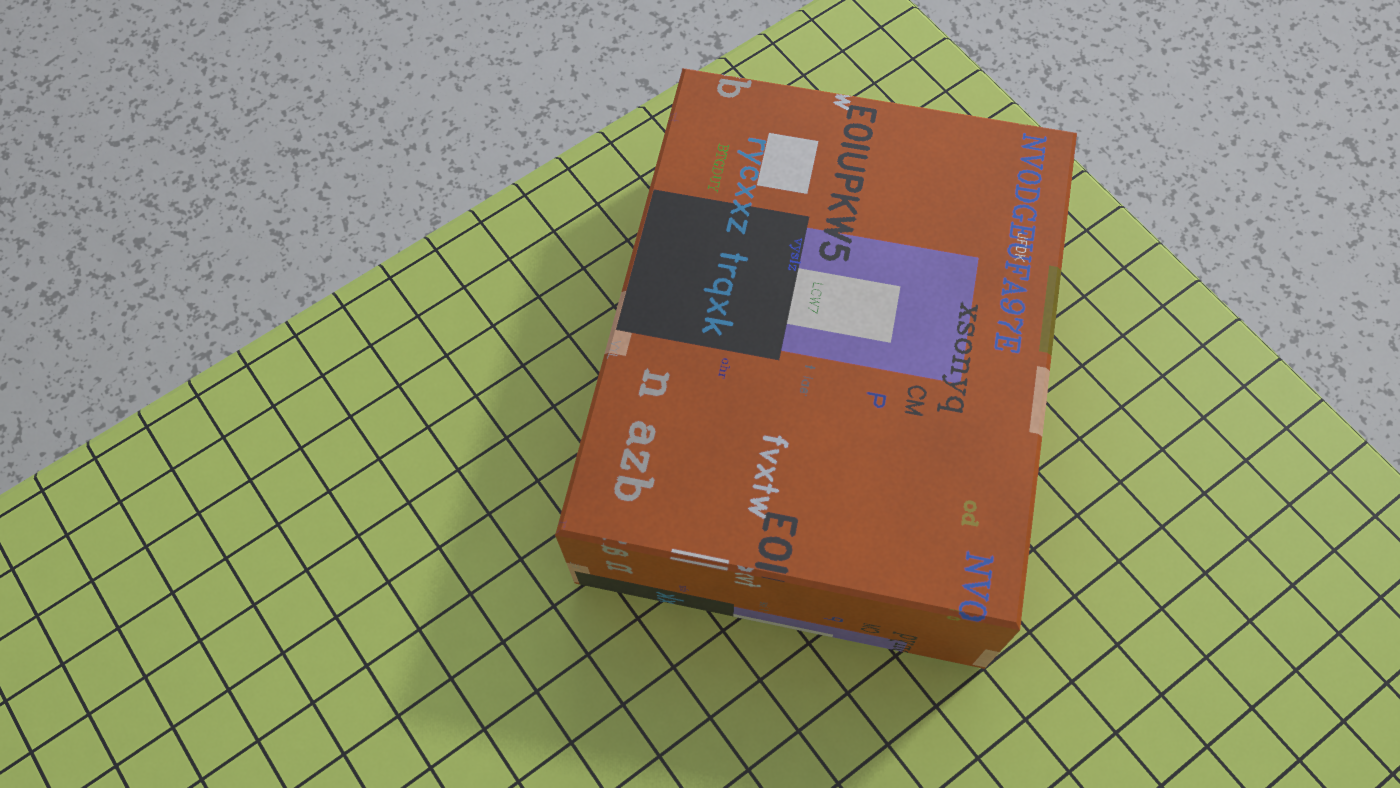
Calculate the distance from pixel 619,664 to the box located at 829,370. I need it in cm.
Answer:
5.7 cm
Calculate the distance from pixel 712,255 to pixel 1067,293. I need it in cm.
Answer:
6.9 cm
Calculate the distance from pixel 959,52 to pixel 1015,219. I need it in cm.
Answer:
6.2 cm
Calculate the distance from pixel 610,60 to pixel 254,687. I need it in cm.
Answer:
95.8 cm
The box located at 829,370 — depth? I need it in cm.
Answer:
18.9 cm
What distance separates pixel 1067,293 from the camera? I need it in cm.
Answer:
22.5 cm
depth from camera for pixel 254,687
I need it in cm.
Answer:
19.9 cm
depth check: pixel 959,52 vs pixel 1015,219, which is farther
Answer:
Pixel 959,52
